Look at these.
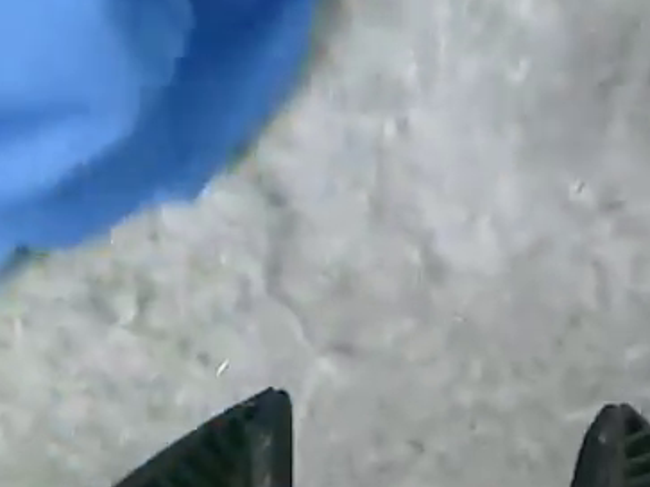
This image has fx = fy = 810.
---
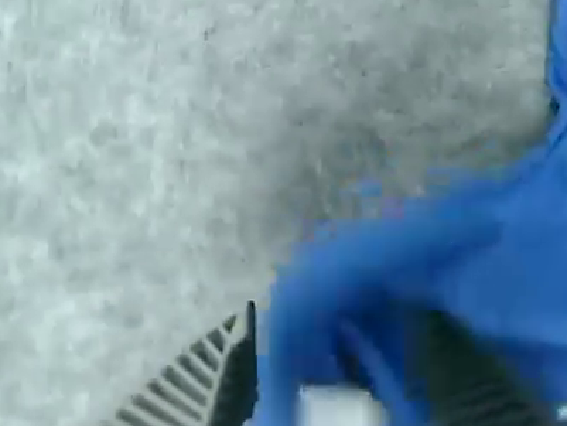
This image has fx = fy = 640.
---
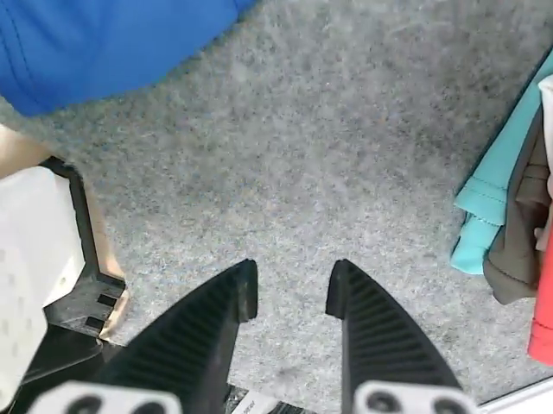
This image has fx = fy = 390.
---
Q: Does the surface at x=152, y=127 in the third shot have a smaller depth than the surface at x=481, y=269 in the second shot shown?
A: No.
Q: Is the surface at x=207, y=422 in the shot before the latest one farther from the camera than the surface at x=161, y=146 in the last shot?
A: No.
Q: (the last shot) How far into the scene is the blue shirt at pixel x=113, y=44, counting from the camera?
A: 16.2cm.
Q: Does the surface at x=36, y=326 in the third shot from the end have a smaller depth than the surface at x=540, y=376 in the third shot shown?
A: Yes.
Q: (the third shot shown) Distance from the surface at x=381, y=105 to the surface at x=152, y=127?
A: 11.1cm.
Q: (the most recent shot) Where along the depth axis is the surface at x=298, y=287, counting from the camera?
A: 23.2cm.
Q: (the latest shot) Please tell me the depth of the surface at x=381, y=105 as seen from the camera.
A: 19.6cm.
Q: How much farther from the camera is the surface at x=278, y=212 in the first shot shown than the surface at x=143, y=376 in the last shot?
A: 13.0cm.
